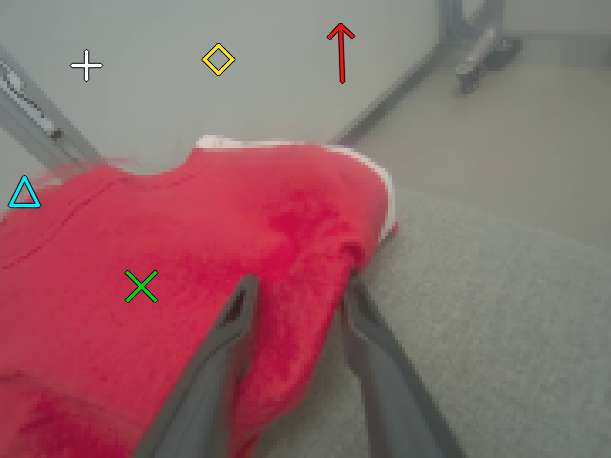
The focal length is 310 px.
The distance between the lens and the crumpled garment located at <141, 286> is one hundred thirty-six millimetres.
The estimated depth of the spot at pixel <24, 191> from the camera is four hundred twenty-six millimetres.
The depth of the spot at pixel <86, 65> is four hundred thirty-six millimetres.
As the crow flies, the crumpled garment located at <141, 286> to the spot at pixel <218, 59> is five hundred twenty-two millimetres.
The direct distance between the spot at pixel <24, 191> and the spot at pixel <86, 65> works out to one hundred ninety-eight millimetres.
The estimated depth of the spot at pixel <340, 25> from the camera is six hundred eighty-one millimetres.
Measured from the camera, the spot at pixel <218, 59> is five hundred forty-eight millimetres away.
